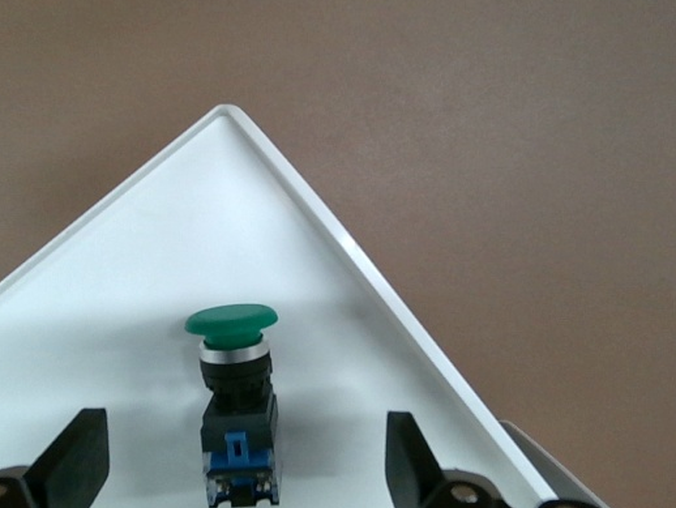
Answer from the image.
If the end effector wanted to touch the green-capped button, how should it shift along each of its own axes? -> left: 1.1 centimetres, up: 1.9 centimetres and forward: 5.0 centimetres
